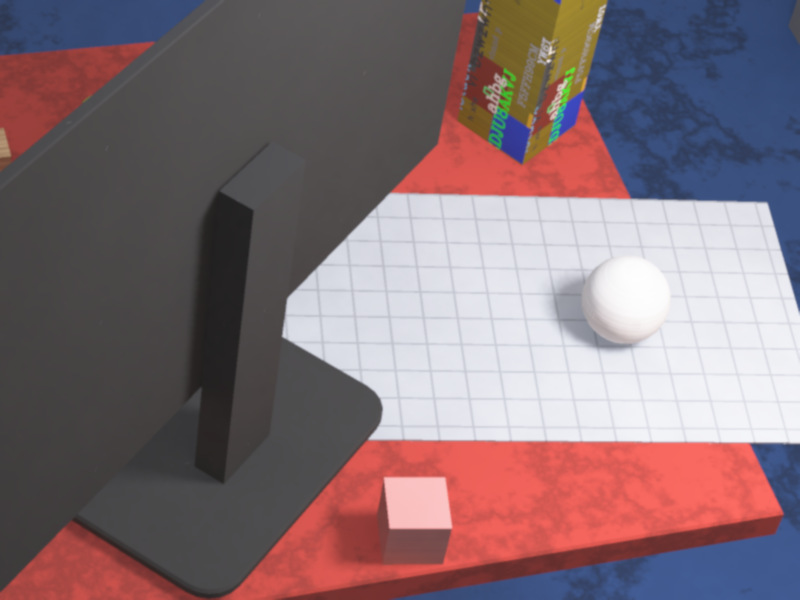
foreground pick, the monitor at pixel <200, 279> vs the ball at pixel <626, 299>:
the monitor
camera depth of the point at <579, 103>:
1.74m
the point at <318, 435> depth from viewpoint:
1.49m
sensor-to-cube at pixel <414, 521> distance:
1.41m
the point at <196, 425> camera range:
1.48m
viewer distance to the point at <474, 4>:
3.08m
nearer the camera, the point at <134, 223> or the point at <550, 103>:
the point at <134, 223>
